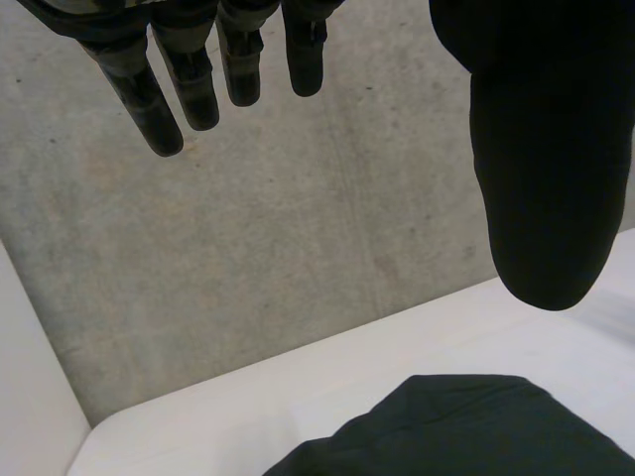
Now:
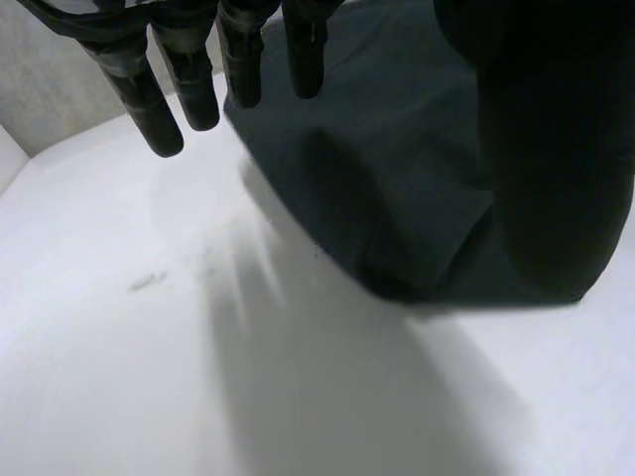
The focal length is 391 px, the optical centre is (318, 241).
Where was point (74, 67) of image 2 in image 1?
[159, 343]
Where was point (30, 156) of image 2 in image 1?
[92, 426]
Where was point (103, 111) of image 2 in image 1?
[175, 381]
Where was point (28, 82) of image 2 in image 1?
[113, 355]
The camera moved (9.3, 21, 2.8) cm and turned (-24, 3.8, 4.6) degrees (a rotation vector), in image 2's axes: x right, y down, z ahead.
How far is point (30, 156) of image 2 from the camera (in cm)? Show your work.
Same point in image 1: (92, 426)
Lens distortion: small
Without the rotation = (92, 426) rotated by (24, -3.8, -4.6) degrees = (91, 270)
Disparity in y = 270 - 156 = 114 px
Pixels from centre = 270 - 241 = 29 px
Depth = (focal length * move down - pixels from centre * move ahead) / disparity = (391 * 21 - 29 * 2.8) / 114 = (8211 - 81.2) / 114 = 8129.8 / 114 = 71.3 cm
